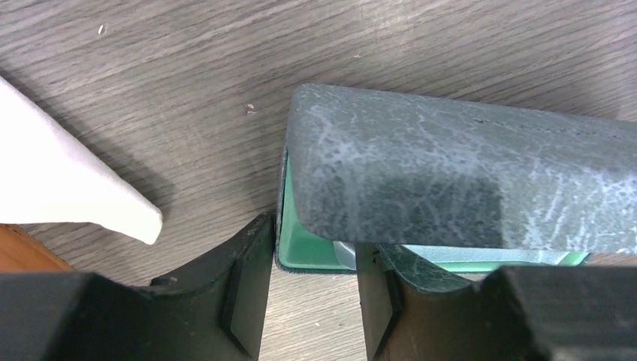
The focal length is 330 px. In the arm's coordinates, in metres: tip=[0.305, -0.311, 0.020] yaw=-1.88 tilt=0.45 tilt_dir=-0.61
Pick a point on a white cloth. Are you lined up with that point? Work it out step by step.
White cloth: at (60, 187)
Going straight down, the gripper lands at: (311, 217)
Error right in the image ~ -0.095 m
Error up in the image ~ 0.027 m
Image right, in the arm's axes = (cos(yaw), sin(yaw)) = (cos(-1.88), sin(-1.88)) = (-0.304, -0.953)
Image up, in the arm's axes = (-sin(yaw), cos(yaw)) = (0.953, -0.304)
Move = error right * image right + error up * image up = -0.095 * (-0.304, -0.953) + 0.027 * (0.953, -0.304) = (0.055, 0.082) m
New position = tip + move = (0.305, -0.311) + (0.055, 0.082) = (0.360, -0.229) m
Distance to move = sqrt(0.055**2 + 0.082**2) = 0.099 m
Lined up (within 0.02 m)? 0.099 >= 0.02, so no
